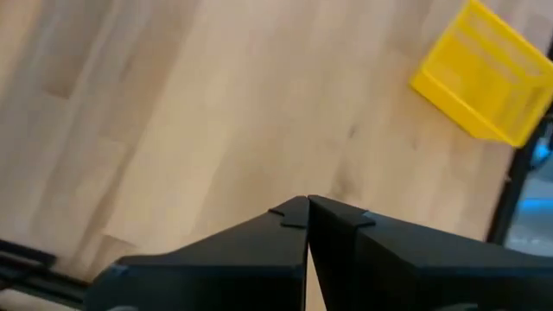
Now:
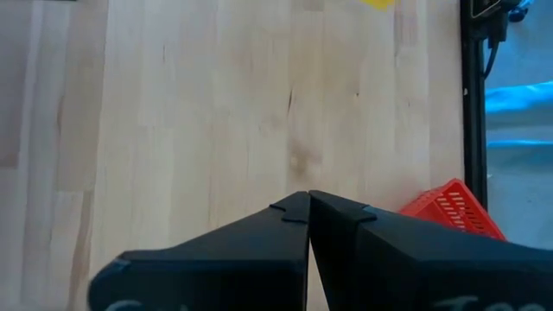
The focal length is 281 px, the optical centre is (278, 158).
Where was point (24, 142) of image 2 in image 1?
[83, 77]
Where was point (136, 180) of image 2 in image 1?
[182, 153]
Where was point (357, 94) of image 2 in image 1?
[413, 145]
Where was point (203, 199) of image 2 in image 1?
[241, 194]
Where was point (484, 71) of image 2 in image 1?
[530, 165]
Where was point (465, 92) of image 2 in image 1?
[506, 177]
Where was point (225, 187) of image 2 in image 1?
[265, 190]
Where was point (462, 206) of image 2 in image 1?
hidden
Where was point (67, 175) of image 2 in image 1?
[116, 125]
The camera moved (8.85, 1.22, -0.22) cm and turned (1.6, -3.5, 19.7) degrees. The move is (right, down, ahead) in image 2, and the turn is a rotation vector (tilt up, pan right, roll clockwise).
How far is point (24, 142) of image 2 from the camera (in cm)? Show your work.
Same point in image 1: (83, 77)
Lens distortion: small
With the camera's turn undone = (83, 77) rotated by (-1.6, 3.5, -19.7) degrees = (94, 153)
Disparity in x = 94 - 24 = 70 px
Pixels from centre = 94 - 278 = -184 px
Depth = (focal length * move right - pixels from centre * move ahead) / disparity = (281 * 8.85 - (-184) * (-0.22)) / 70 = (2486.85 - 40.48) / 70 = 2446.37 / 70 = 34.9 cm
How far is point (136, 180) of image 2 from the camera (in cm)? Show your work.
Same point in image 1: (182, 153)
Lens distortion: small
With the camera's turn undone = (182, 153) rotated by (-1.6, 3.5, -19.7) degrees = (206, 190)
Disparity in x = 206 - 136 = 70 px
Pixels from centre = 206 - 278 = -72 px
Depth = (focal length * move right - pixels from centre * move ahead) / disparity = (281 * 8.85 - (-72) * (-0.22)) / 70 = (2486.85 - 15.84) / 70 = 2471.01 / 70 = 35.3 cm
